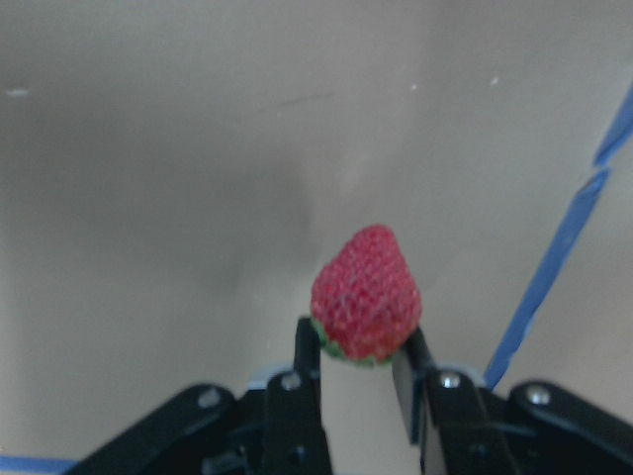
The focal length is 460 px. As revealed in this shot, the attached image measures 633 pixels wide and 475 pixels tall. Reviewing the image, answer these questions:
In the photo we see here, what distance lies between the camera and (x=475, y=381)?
112 mm

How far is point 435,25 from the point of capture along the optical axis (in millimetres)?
136

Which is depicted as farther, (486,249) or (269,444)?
(486,249)

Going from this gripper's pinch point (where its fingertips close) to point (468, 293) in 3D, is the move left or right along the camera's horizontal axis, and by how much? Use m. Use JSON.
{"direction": "right", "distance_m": 0.046}

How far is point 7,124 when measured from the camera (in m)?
0.14

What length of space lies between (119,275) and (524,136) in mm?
150

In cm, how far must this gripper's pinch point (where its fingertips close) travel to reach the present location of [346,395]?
5.6

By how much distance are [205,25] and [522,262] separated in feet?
0.46

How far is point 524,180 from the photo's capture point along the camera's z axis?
16.3cm

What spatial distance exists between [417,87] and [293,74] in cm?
3.9

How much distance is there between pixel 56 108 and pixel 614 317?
0.23 m

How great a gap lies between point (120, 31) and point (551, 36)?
0.13 m

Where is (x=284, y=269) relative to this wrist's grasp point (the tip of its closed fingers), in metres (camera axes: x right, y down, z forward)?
(-0.026, -0.026, 0.012)

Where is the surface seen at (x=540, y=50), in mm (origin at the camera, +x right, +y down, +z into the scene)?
(67, -57, 143)

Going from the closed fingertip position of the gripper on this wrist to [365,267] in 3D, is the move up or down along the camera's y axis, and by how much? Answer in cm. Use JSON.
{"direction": "up", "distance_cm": 2.9}

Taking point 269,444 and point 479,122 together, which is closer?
point 269,444

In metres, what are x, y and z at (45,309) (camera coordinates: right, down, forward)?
(-0.103, 0.027, 0.170)

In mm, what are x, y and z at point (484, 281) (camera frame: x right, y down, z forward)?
(63, 18, 182)

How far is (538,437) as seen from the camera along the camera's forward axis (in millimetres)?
100

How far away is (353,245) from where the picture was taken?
0.14m

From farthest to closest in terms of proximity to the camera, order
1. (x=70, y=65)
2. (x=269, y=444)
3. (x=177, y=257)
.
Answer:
1. (x=177, y=257)
2. (x=70, y=65)
3. (x=269, y=444)

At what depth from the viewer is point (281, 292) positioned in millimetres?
176

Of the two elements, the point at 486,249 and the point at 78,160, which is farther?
the point at 486,249

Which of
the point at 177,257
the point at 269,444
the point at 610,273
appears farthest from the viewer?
the point at 610,273

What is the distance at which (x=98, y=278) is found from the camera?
0.17m

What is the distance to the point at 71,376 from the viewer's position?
0.19 meters

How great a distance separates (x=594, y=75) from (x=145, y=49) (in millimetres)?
139
